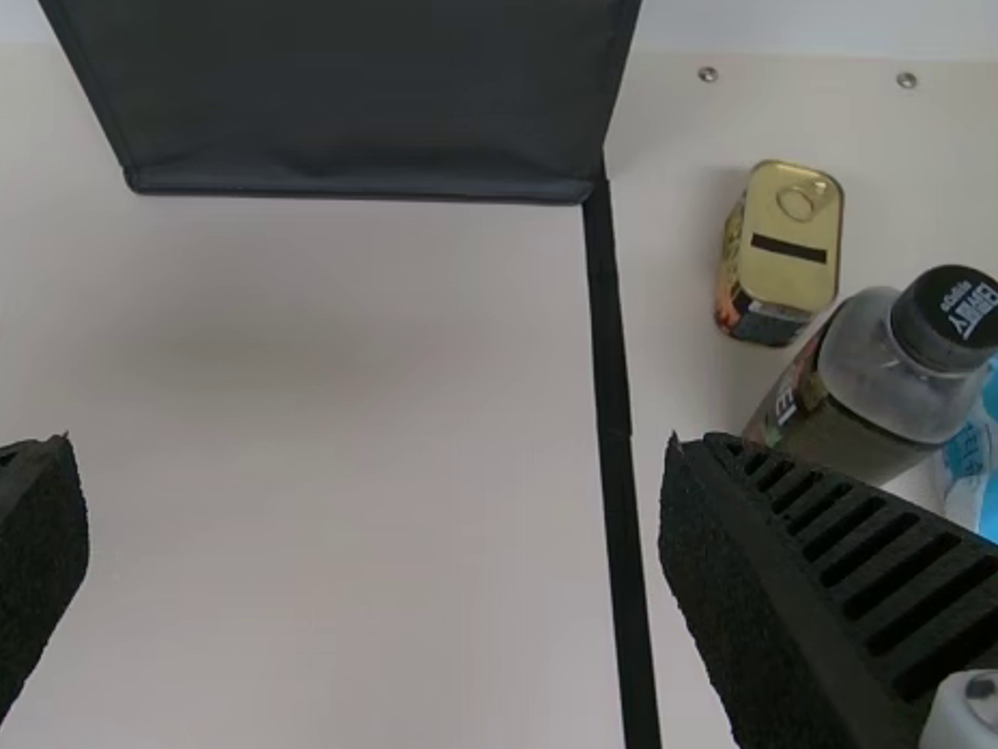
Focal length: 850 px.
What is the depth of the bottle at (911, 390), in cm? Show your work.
Physical span ≈ 6.7 cm
Endpoints: (825, 325), (961, 428)
Span in the image = √((961 - 825)² + (428 - 325)²) = 171 px
Distance from the camera = focal length × physical span / span in the image = 850 × 6.7 / 171 = 33.3 cm
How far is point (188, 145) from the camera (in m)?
0.501
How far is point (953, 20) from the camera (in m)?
0.564
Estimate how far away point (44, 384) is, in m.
0.479
